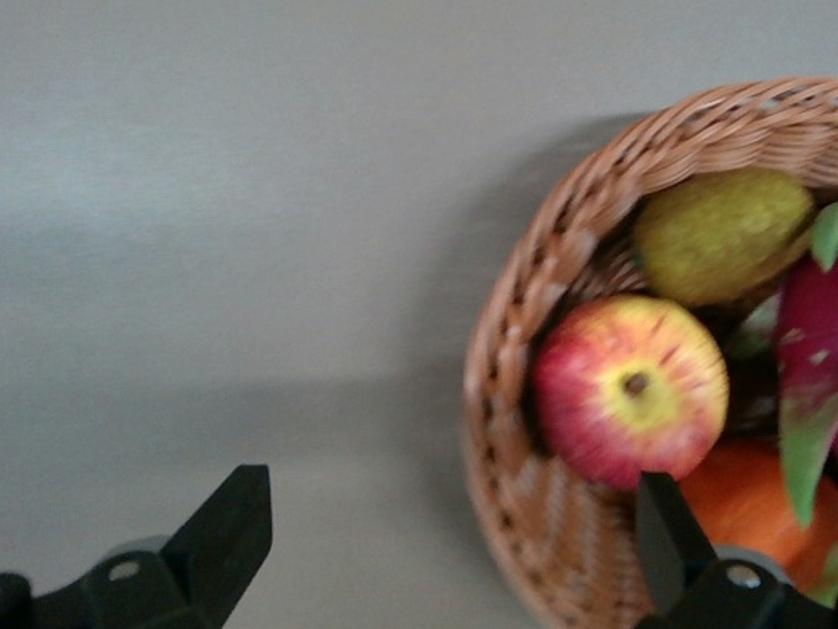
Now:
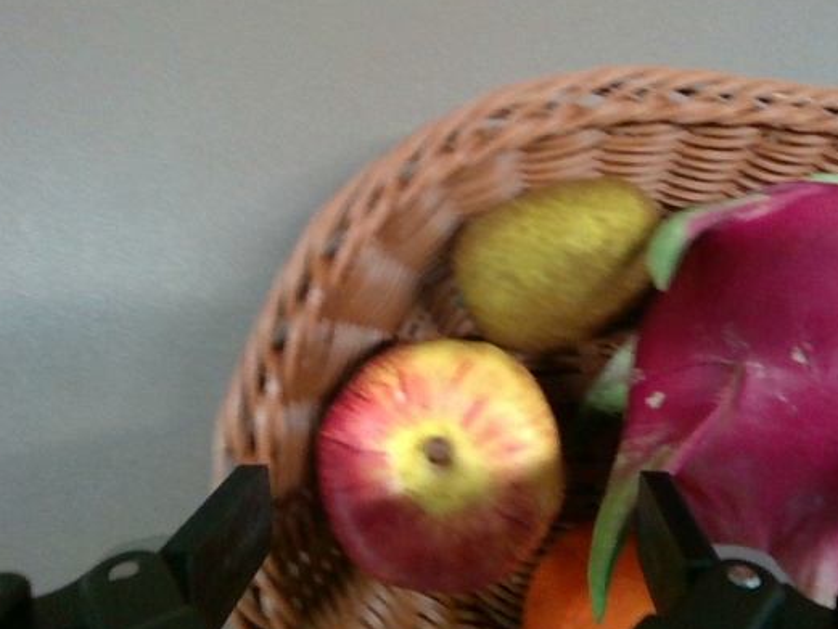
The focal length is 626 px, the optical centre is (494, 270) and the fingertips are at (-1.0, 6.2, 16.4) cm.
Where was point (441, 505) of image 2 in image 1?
[640, 424]
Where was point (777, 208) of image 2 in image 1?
out of view
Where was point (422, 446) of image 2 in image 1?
[625, 380]
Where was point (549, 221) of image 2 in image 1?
[727, 206]
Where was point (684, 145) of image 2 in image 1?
[833, 140]
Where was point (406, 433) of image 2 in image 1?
[613, 370]
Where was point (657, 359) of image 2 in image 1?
[818, 323]
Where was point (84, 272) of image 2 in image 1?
[311, 229]
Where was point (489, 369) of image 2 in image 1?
[679, 322]
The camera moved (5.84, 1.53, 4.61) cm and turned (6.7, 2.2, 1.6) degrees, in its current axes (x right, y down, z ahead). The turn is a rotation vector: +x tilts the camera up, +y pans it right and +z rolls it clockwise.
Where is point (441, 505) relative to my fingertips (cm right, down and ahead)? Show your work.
Same point in image 1: (640, 424)
Lens distortion: small
Corrected for the turn = (640, 424) rotated by (-6.7, -2.2, -1.6) degrees = (625, 499)
Shift in x = 625 − 441 = 184 px
Pixels from centre = 625 − 494 = 131 px
Depth = (focal length × move right − pixels from centre × move ahead) ÷ shift = (626 × 5.84 − 131 × 4.61) ÷ 184 = (3655.84 − 603.91) ÷ 184 = 3051.93 ÷ 184 = 16.6 cm
Right of the camera = (x − centre x) × depth ÷ focal length = (441 − 494) × 16.6 ÷ 626 = -1.4 cm
Down from the camera = (y − centre y) × depth ÷ focal length = (505 − 270) × 16.6 ÷ 626 = 6.2 cm
From the fingertips = (right, down, depth) − fingertips = (-1.4, 6.2, 16.6) − (-1.0, 6.2, 16.4) = (-0.4, 0.0, 0.2) cm
Between the fingers? yes
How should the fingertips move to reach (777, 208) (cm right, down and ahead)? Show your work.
Same point in image 1: out of view, so can't triangulate
Depth ≈ 17.0 cm
Right of the camera = (x − centre x) × depth ÷ focal length = (777 − 494) × 17.0 ÷ 626 = 7.7 cm
Down from the camera = (y − centre y) × depth ÷ focal length = (208 − 270) × 17.0 ÷ 626 = -1.7 cm
From the fingertips = (right, down, depth) − fingertips = (7.7, -1.7, 17.0) − (-1.0, 6.2, 16.4) = (8.7, -7.9, 0.6) cm
Between the fingers? no
